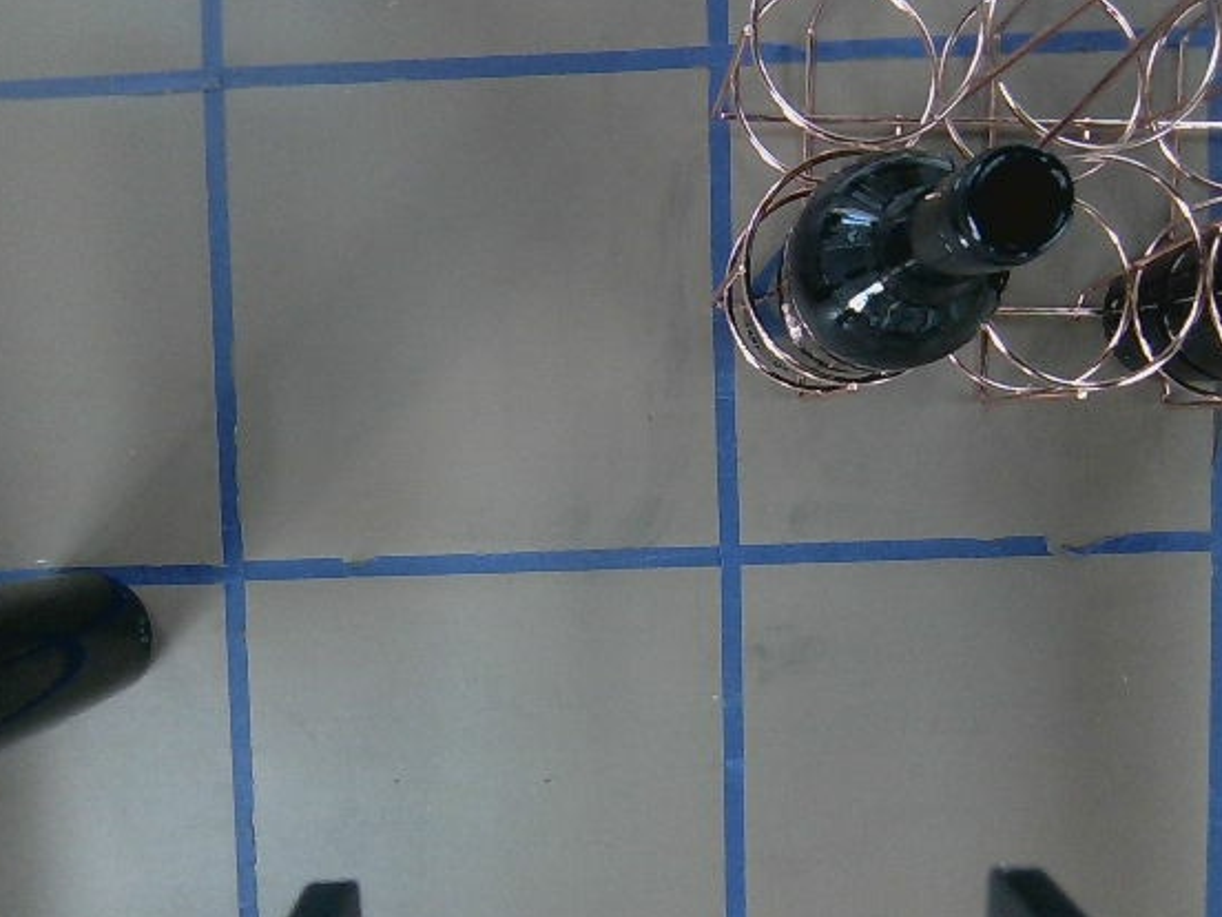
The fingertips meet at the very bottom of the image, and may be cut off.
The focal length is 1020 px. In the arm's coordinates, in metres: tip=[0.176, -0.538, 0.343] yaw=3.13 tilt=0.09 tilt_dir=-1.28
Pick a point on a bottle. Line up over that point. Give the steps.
Bottle: pixel (904, 246)
Going straight down, the gripper lands at: (639, 634)
Error right in the picture ≈ 0.074 m
Error up in the picture ≈ 0.135 m
Picture right, in the arm's axes = (cos(yaw), sin(yaw)) = (cos(3.13), sin(3.13)) = (-1.000, 0.012)
Picture up, in the arm's axes = (-sin(yaw), cos(yaw)) = (-0.012, -1.000)
Move = error right * picture right + error up * picture up = 0.074 * (-1.000, 0.012) + 0.135 * (-0.012, -1.000) = (-0.076, -0.134) m
New position = tip + move = (0.176, -0.538) + (-0.076, -0.134) = (0.100, -0.672) m
Length of the move = sqrt((-0.076)^2 + (-0.134)^2) = 0.154 m
Already lined up (within 0.02 m)? 0.154 >= 0.02, so no
